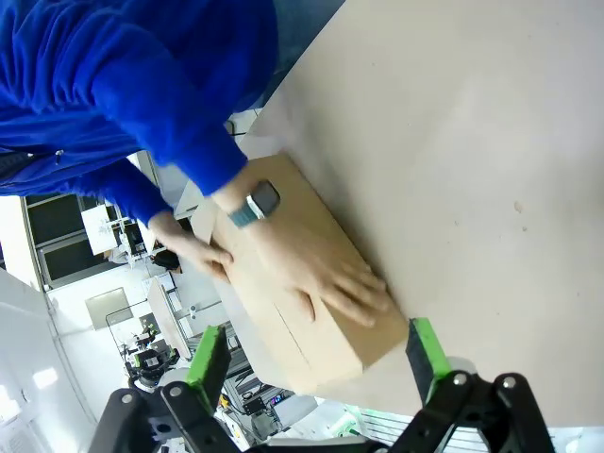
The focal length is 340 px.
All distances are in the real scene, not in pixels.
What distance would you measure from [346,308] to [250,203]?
0.590ft

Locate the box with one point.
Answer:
(284,330)

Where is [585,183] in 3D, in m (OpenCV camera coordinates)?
(0.255, -0.047, 0.222)

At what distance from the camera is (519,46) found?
0.758 feet

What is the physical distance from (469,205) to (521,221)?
2.53 inches

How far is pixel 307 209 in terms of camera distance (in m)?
0.519

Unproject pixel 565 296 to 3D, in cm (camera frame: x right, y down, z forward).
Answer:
(27.0, 6.0, 26.5)

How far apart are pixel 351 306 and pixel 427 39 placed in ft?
1.097

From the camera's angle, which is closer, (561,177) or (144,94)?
(561,177)

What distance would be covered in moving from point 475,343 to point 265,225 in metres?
0.312

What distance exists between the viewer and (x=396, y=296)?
1.632ft

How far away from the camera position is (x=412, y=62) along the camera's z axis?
0.340 meters

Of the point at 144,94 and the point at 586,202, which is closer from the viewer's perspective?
the point at 586,202

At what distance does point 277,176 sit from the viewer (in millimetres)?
530

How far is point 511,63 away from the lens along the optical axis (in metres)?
0.246

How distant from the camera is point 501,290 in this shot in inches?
13.19

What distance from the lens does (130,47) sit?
331 millimetres
